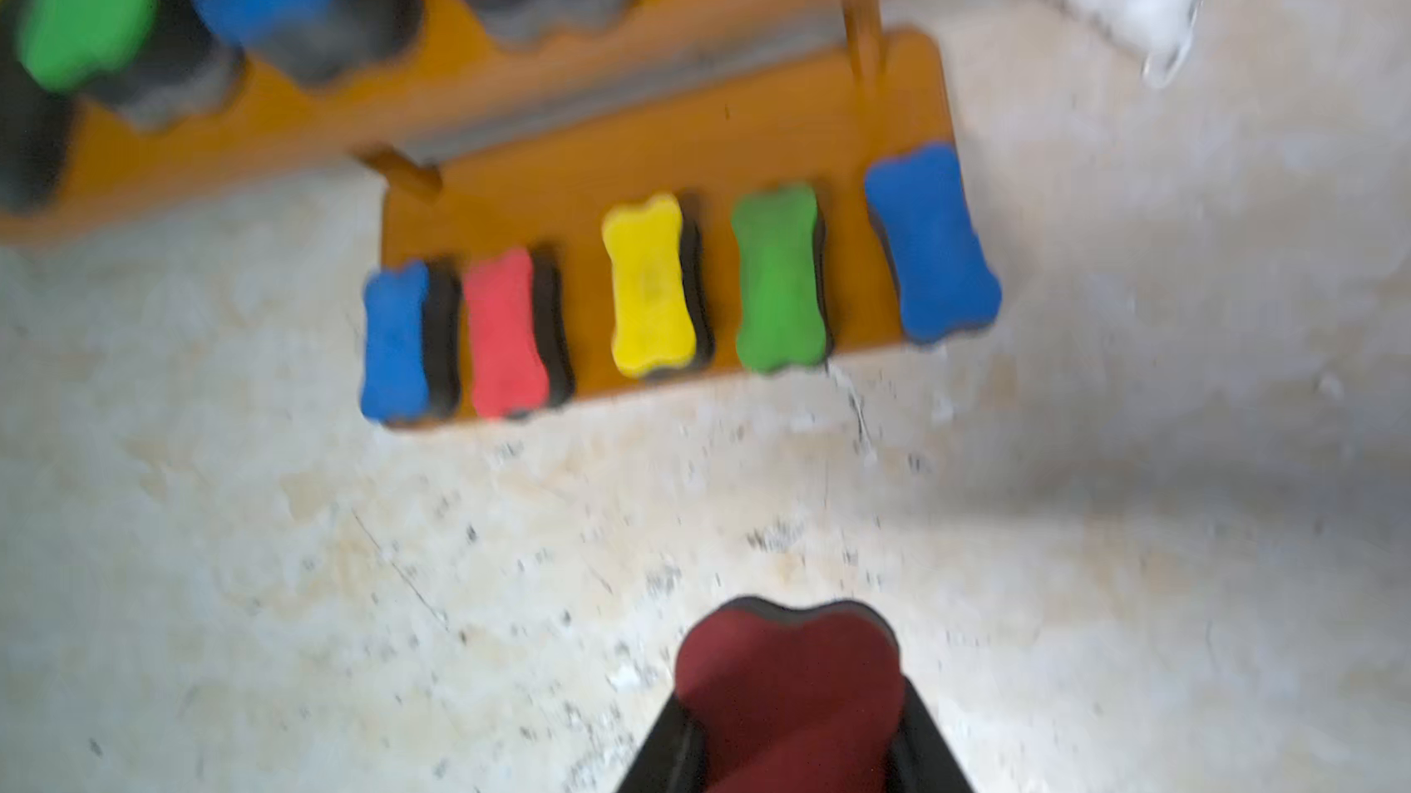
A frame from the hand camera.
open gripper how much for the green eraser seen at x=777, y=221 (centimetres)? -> 3.2
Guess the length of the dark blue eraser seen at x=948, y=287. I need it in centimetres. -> 6.9
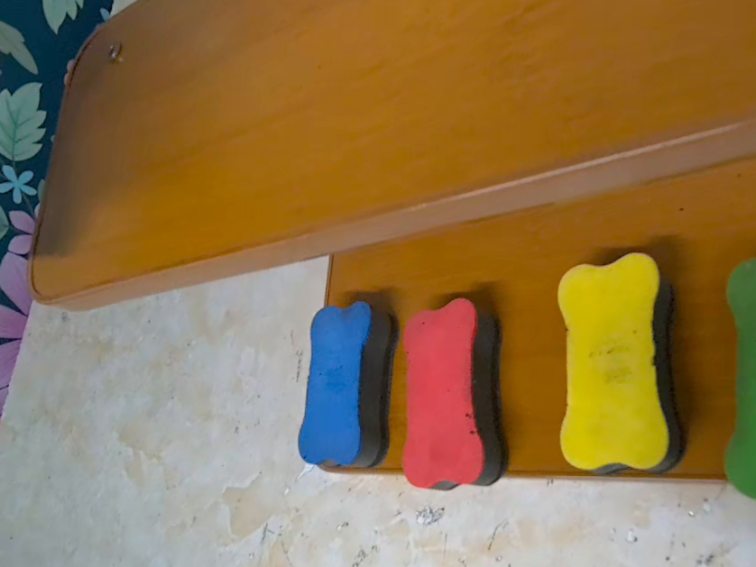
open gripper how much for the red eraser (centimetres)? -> 3.5
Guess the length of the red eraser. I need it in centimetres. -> 6.9
